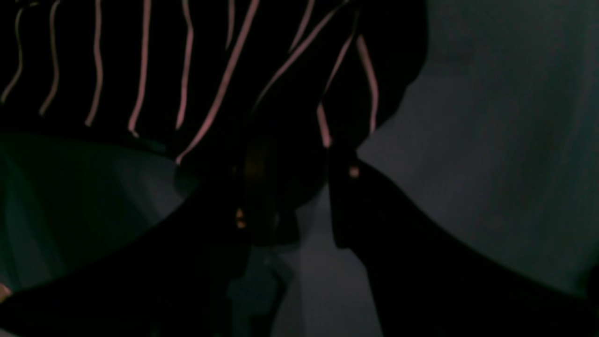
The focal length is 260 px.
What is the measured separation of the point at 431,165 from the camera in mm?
172

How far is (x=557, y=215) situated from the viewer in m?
0.173

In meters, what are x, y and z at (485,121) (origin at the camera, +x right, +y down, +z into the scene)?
(0.123, -0.031, 0.169)

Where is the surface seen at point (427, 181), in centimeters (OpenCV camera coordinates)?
(8.6, 0.9, 17.2)

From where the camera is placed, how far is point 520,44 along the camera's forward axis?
6.50 inches

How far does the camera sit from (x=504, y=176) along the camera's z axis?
17.2cm

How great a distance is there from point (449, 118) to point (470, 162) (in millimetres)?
33

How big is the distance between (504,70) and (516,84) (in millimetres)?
12

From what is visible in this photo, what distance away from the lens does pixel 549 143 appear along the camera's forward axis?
17.0 centimetres

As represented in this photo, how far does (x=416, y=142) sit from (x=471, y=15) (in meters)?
0.088

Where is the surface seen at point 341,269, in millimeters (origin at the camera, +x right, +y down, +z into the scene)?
(29, 71, 181)

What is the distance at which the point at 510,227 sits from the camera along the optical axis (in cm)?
17.4

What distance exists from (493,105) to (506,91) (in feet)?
0.039

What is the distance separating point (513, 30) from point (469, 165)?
9.2 cm

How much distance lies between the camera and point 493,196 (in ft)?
0.567

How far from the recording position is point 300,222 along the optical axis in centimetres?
18.2

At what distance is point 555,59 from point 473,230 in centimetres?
12.4

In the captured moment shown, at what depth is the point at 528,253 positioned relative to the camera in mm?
176
